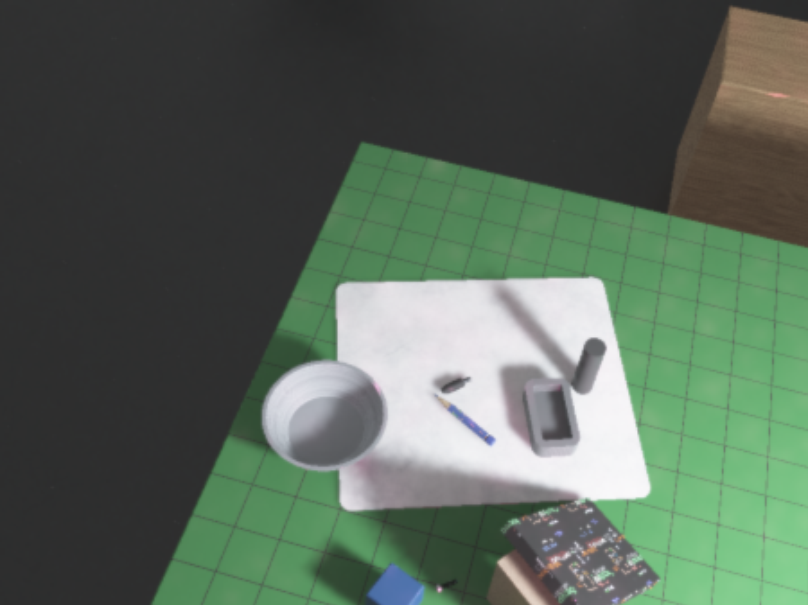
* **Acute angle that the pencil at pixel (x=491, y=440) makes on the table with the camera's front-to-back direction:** 49°
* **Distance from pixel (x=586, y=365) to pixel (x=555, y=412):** 6.3 cm
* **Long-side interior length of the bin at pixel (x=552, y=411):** 6.6 cm
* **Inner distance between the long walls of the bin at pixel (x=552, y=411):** 3.2 cm
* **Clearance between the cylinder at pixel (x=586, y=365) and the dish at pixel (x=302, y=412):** 21.0 cm
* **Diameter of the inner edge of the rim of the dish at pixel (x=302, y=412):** 11.9 cm
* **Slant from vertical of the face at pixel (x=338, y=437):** 90°
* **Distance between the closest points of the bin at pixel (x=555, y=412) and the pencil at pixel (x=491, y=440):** 3.6 cm
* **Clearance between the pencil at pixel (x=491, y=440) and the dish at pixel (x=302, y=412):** 6.6 cm
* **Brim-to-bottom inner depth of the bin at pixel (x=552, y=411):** 1.4 cm
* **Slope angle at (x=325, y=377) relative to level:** 59°
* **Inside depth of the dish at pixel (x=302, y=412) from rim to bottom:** 3.4 cm
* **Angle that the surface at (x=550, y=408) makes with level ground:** 0°
